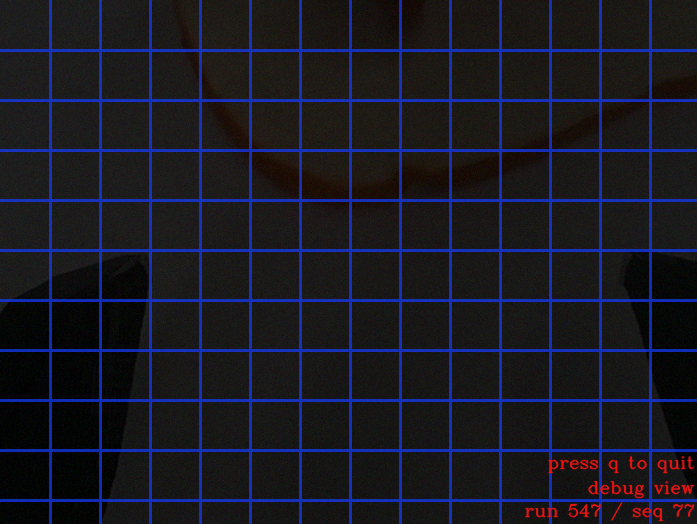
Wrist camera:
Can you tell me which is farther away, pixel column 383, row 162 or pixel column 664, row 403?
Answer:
Pixel column 383, row 162.
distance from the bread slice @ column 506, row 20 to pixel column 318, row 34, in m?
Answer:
It's about 0.047 metres.
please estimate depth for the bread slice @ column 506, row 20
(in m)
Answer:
Looks like 0.171 metres.
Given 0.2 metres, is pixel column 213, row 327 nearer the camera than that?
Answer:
yep
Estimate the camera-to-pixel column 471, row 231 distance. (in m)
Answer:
0.155 metres or so.
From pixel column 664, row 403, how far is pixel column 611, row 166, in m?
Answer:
Close to 0.080 metres.
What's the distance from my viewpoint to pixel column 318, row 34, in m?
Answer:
0.171 metres or so.
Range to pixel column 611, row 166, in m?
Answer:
About 0.160 metres.
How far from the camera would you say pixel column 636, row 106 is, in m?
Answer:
Estimated at 0.163 metres.
